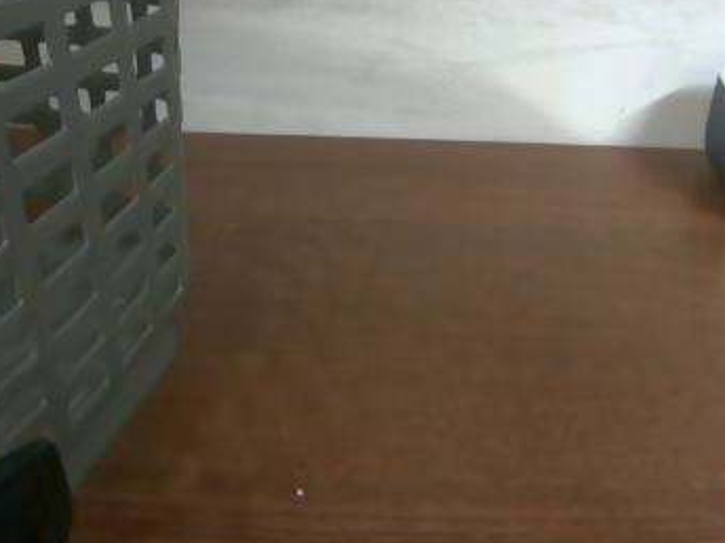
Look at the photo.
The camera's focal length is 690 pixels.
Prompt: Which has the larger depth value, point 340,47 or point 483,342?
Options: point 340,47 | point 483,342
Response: point 340,47

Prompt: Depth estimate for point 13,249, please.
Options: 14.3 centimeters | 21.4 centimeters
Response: 21.4 centimeters

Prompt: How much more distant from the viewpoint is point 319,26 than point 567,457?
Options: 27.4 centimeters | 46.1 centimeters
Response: 27.4 centimeters

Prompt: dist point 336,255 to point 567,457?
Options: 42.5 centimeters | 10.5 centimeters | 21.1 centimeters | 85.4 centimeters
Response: 21.1 centimeters

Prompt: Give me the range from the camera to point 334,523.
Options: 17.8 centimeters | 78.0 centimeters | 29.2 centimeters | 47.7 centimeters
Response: 29.2 centimeters

